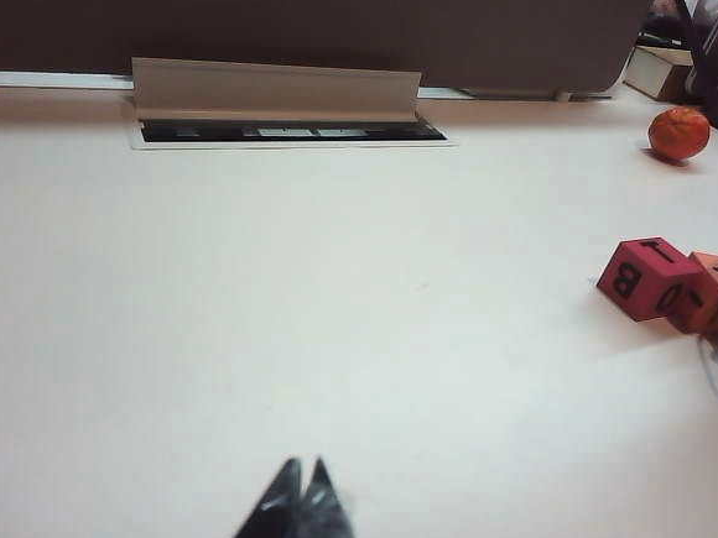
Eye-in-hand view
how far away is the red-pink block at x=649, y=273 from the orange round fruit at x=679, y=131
42.4cm.
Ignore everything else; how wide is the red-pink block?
6.5cm.
